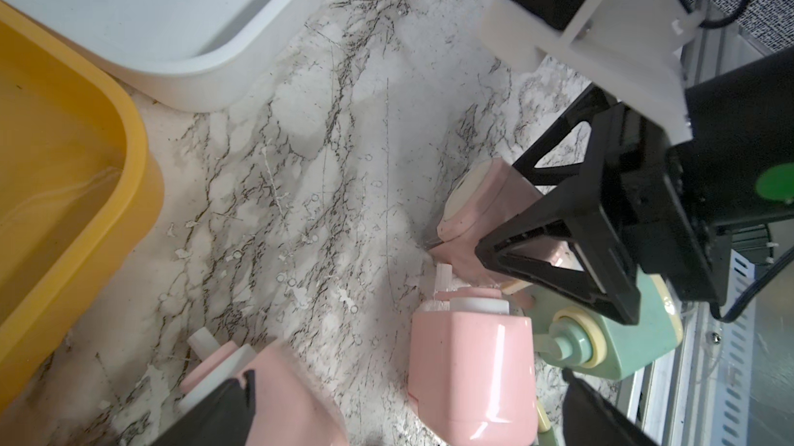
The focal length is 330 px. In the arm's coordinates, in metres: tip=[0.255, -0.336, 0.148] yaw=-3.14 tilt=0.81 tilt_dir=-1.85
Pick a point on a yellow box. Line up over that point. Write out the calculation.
Yellow box: at (43, 198)
Where the gripper would land: (342, 349)
Error right in the picture ≈ -0.181 m
Error up in the picture ≈ 0.083 m
Picture right, in the arm's axes = (cos(yaw), sin(yaw)) = (cos(-3.14), sin(-3.14)) = (-1.000, -0.002)
Picture up, in the arm's axes = (-sin(yaw), cos(yaw)) = (0.002, -1.000)
Move = error right * picture right + error up * picture up = -0.181 * (-1.000, -0.002) + 0.083 * (0.002, -1.000) = (0.181, -0.083) m
New position = tip + move = (0.255, -0.336) + (0.181, -0.083) = (0.436, -0.419) m
Distance to move = sqrt(0.181^2 + (-0.083)^2) = 0.199 m
Already lined up (within 0.02 m)? 0.199 >= 0.02, so no
